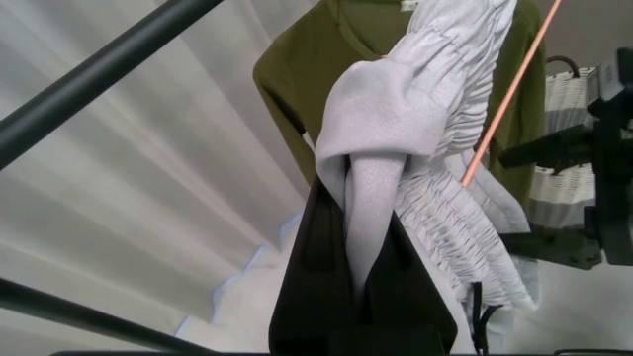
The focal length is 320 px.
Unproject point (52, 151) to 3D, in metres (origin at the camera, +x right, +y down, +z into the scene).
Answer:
(-0.677, -0.068, 0.810)

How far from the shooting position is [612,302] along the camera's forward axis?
3.118ft

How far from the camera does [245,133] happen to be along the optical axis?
1.105 metres

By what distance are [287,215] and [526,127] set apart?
1.091 meters

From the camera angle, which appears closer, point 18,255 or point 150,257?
point 18,255

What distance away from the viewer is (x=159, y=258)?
46.78 inches

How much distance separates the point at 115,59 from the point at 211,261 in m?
1.210

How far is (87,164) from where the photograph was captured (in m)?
0.871

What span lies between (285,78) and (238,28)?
549 millimetres

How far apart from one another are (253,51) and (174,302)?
0.962 metres

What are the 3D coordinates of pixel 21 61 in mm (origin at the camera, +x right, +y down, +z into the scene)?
(-630, -248, 673)

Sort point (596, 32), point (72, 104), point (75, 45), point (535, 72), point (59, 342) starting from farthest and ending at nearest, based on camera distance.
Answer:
1. point (596, 32)
2. point (59, 342)
3. point (75, 45)
4. point (535, 72)
5. point (72, 104)

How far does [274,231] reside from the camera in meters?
1.417

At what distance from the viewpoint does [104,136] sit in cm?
86.6

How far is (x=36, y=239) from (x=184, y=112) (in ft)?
1.706

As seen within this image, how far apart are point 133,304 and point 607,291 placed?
61.34 inches

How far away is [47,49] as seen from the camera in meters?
0.684

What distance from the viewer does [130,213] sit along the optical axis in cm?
101.9

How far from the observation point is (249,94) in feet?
3.460

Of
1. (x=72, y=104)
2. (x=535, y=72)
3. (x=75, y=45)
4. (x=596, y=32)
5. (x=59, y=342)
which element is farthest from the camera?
(x=596, y=32)

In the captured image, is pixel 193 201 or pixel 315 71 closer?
pixel 315 71

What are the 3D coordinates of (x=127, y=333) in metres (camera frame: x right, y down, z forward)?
(-0.232, 0.190, 0.387)

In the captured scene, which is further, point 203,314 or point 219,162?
point 203,314
